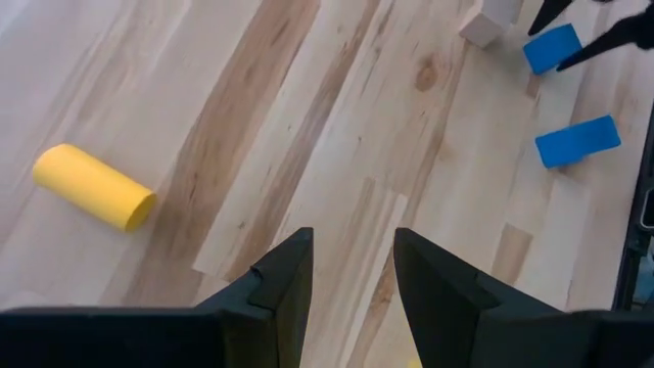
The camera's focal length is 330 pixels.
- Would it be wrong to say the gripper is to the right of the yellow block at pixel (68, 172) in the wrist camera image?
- no
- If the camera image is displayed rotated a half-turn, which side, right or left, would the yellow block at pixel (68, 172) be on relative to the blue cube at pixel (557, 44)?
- right
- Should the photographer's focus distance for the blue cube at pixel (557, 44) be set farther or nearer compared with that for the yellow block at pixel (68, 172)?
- farther
